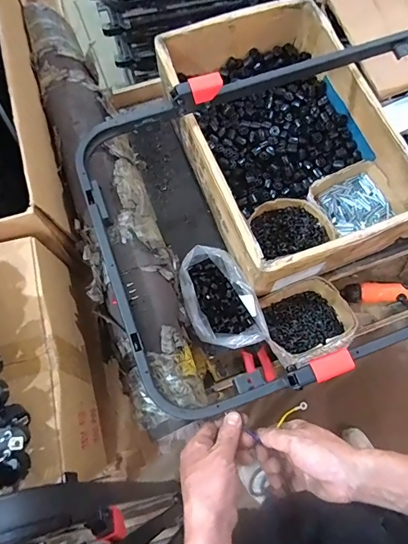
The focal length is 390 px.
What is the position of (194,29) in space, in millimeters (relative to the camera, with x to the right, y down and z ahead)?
(-18, -477, 757)

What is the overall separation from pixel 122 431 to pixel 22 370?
0.904 feet

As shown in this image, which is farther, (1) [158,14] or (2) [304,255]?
(1) [158,14]

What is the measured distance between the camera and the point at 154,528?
0.61 metres

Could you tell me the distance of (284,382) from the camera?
0.52 metres

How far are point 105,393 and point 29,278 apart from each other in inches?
11.25

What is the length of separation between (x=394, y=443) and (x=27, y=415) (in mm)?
1261

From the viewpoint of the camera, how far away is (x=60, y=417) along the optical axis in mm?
488

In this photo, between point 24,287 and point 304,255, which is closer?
point 24,287

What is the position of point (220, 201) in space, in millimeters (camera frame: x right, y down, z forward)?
(28, -122, 672)

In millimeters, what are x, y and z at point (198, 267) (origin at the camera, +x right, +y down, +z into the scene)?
(-11, -9, 752)

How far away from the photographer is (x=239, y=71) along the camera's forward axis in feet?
2.79

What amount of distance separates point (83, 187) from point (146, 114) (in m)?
0.17

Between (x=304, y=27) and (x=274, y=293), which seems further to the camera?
(x=304, y=27)

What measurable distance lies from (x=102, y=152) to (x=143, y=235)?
0.17m

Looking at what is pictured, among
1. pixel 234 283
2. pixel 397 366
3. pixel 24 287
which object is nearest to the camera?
pixel 24 287

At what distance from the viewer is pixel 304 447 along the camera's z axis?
47.6 centimetres

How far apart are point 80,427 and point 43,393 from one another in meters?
0.08

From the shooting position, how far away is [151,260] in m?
0.62

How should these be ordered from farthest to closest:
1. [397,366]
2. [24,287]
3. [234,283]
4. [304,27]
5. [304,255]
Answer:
[397,366]
[304,27]
[234,283]
[304,255]
[24,287]

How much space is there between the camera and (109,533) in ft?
1.62

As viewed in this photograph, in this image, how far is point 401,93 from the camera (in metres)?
0.82

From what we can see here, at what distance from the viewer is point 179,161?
34.54 inches
